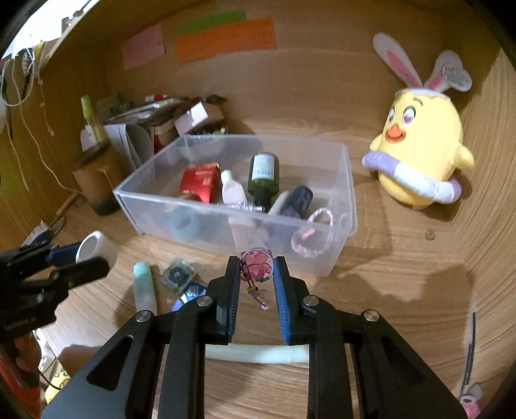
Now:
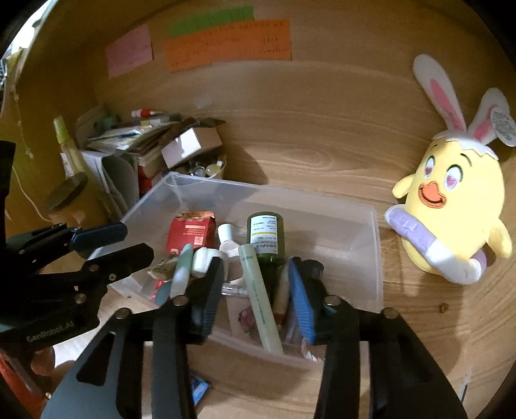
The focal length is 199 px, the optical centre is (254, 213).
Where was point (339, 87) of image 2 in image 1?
[314, 66]
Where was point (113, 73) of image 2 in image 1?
[128, 66]
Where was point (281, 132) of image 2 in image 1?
[271, 105]
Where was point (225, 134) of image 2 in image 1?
[226, 110]
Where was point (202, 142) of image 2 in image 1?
[209, 113]
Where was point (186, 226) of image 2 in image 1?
[196, 173]
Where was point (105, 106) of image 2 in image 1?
[120, 95]
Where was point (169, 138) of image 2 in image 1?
[181, 111]
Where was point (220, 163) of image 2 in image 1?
[223, 129]
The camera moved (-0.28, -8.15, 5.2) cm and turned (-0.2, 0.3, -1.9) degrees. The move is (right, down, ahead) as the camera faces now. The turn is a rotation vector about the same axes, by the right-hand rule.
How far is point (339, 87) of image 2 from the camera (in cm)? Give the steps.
In image 1: (314, 66)
Lens distortion: too large to triangulate
Depth ≈ 20.9 cm
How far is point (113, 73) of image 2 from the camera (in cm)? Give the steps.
In image 1: (128, 66)
Lens distortion: too large to triangulate
Depth ≈ 26.6 cm
